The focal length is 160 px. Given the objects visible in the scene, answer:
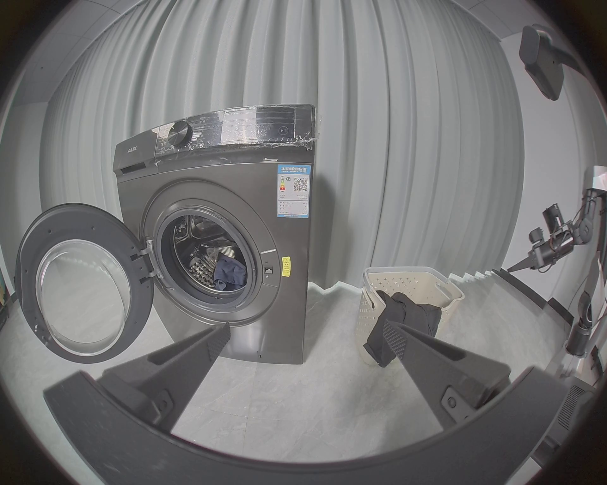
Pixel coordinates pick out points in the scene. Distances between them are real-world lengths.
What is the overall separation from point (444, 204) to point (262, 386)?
1.43 m

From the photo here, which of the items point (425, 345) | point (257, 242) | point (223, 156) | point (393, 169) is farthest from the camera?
point (393, 169)

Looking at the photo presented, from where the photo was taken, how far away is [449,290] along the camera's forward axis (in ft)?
1.75

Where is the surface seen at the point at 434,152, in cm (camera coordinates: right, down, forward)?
(79.8, -54.6, 75.5)

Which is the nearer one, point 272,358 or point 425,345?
point 425,345

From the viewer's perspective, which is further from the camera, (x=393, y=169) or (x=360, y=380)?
(x=393, y=169)

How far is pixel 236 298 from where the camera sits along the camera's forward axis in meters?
0.47

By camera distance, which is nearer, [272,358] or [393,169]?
[272,358]

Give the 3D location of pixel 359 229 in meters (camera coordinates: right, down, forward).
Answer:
(0.338, -0.078, 0.966)

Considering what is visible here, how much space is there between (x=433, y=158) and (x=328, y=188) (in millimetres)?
704

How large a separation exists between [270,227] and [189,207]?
0.702 feet

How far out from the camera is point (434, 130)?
0.71 m

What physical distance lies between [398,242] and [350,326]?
0.61 meters

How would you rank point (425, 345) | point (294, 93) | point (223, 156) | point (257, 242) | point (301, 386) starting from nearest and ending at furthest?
point (425, 345)
point (223, 156)
point (257, 242)
point (301, 386)
point (294, 93)

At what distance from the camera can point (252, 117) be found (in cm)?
27.5

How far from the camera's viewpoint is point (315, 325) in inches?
31.20

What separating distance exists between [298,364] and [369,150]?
1.09 meters

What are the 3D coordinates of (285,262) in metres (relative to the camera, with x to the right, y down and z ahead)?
(-0.044, 0.051, 0.393)

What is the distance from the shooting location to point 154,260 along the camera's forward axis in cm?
40.8

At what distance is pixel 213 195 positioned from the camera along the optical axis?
34.2cm

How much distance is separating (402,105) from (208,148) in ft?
3.40

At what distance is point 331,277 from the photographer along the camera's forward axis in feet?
3.41

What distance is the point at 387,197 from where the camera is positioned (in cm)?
91.3
